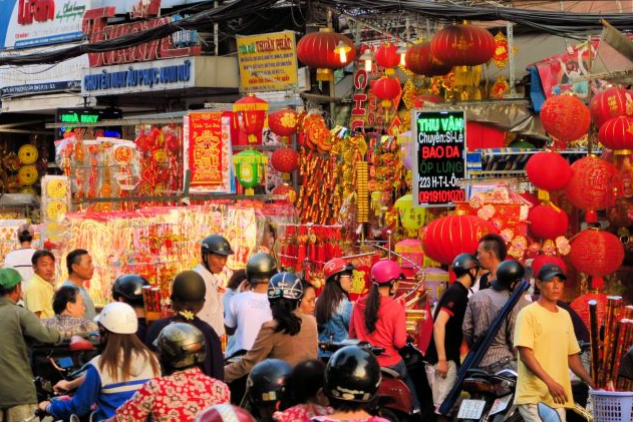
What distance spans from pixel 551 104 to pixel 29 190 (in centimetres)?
1882

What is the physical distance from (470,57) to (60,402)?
1009 cm

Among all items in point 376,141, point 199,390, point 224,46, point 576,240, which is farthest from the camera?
point 224,46

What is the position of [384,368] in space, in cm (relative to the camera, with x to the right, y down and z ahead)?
(52, 120, 1127)

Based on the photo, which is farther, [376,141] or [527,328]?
[376,141]

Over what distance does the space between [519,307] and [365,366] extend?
5543 mm

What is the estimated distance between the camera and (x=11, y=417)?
1051 cm

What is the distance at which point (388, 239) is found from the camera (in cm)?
1898

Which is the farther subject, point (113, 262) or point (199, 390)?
point (113, 262)

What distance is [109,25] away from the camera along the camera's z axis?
2853 centimetres

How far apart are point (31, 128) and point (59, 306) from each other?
22896 millimetres

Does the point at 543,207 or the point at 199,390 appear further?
the point at 543,207

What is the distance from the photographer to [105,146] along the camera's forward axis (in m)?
19.8

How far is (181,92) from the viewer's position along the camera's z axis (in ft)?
88.6

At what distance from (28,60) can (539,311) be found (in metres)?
16.7

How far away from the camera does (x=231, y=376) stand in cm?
923

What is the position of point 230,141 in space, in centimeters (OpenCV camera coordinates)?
(-111, -89, 1903)

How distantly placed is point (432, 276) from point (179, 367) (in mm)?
9794

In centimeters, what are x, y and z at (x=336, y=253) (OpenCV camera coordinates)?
(25, 52, 1832)

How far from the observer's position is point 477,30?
1723 cm

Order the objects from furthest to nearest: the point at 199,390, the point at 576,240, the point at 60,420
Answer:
the point at 576,240, the point at 60,420, the point at 199,390

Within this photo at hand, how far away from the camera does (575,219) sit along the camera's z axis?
16810mm

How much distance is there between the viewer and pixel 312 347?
9295 mm
